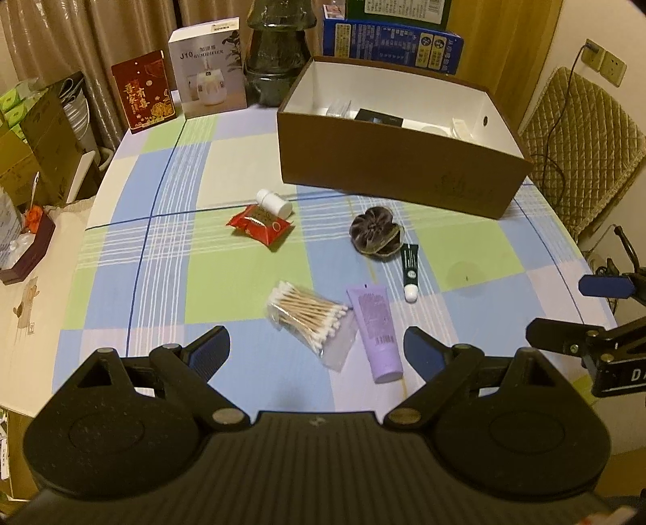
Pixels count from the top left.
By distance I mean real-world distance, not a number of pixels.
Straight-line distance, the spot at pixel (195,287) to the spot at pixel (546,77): 120.2 cm.
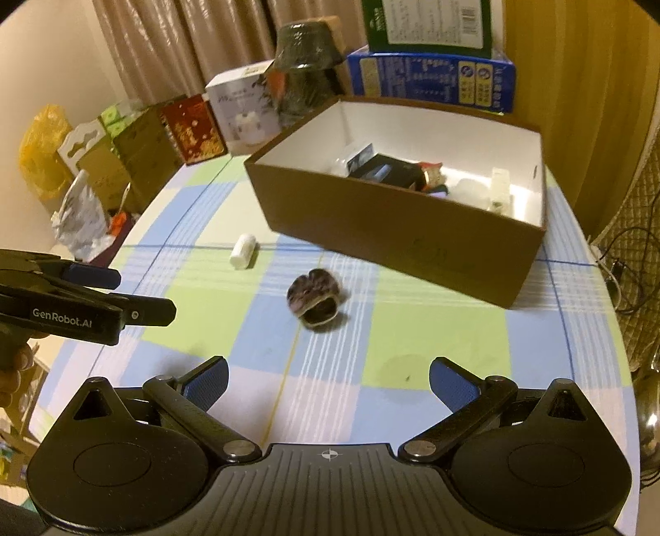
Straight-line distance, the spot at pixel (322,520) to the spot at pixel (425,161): 52.9 cm.
